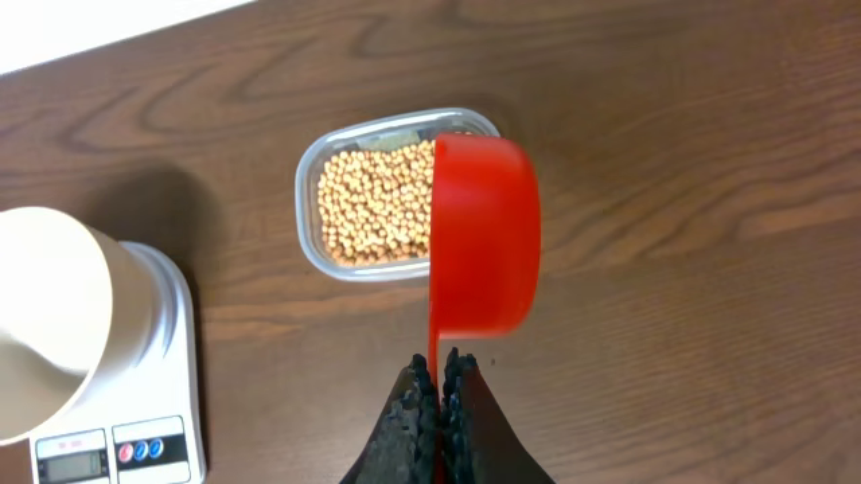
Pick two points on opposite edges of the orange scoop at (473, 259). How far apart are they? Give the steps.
Real size ≈ 2.5 cm
Edges: (431, 259), (539, 261)
Size in the image = √((539 - 431)² + (261 - 259)²) = 108 px
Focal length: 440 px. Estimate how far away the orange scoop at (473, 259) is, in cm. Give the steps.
Distance from the camera = focal length · real size / size in the image = 440 · 2.5 / 108 = 10.2 cm
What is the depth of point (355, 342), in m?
0.373
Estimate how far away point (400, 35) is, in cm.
42.9
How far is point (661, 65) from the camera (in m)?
0.385
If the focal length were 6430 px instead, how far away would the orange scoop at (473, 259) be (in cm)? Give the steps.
Distance from the camera = focal length · real size / size in the image = 6430 · 2.5 / 108 = 148.8 cm
